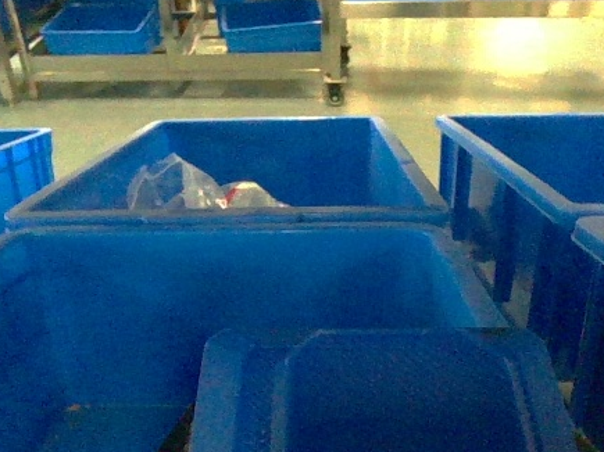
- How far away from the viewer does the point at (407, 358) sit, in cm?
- Estimated at 7.0 cm.
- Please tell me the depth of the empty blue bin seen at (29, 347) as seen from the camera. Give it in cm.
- Maybe 40.5 cm.
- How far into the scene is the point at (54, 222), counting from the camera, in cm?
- Around 42.7 cm.
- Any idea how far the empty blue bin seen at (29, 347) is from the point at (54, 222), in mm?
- Somewhere around 96 mm.
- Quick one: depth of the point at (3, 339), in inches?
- Approximately 14.8 in.
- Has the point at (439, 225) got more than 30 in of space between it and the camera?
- No.
